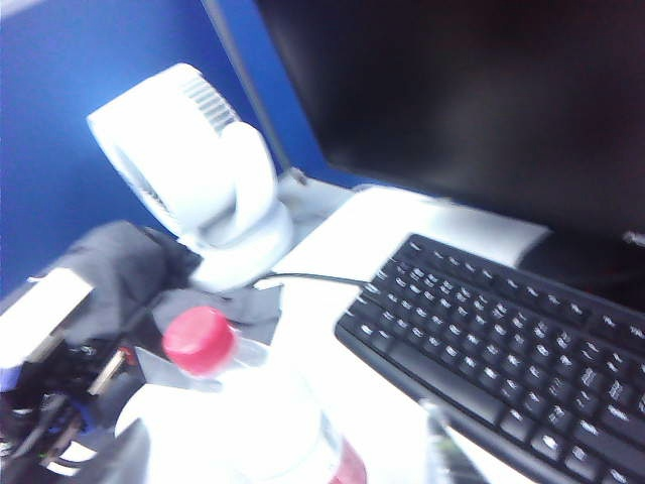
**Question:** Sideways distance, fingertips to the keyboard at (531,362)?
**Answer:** 6.6 in to the right

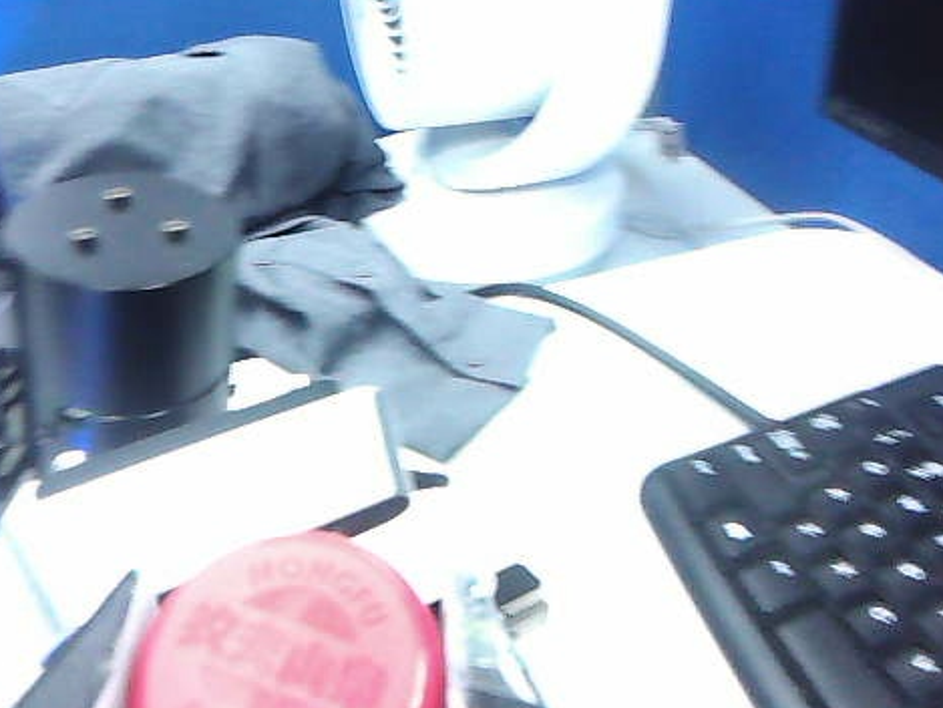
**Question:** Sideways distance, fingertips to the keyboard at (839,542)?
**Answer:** 6.8 in to the right

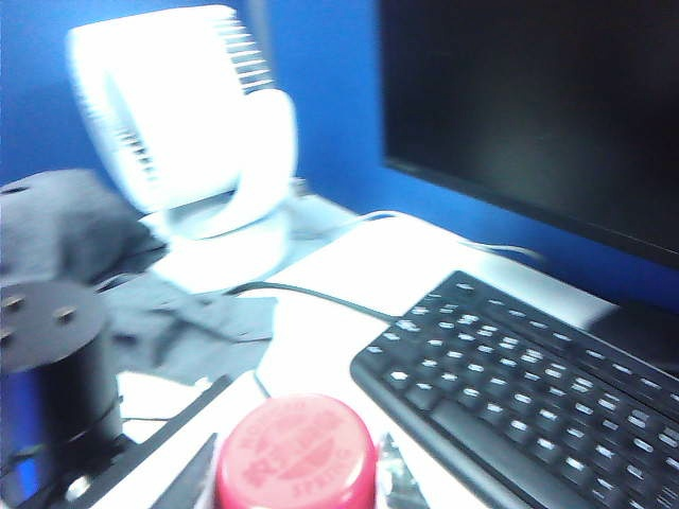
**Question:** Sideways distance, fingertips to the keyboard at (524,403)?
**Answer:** 5.1 in to the right

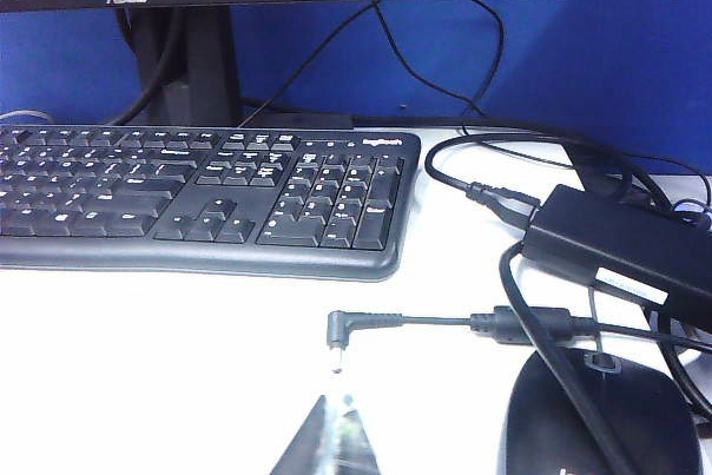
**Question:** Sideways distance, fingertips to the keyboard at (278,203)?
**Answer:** 2.5 in to the left

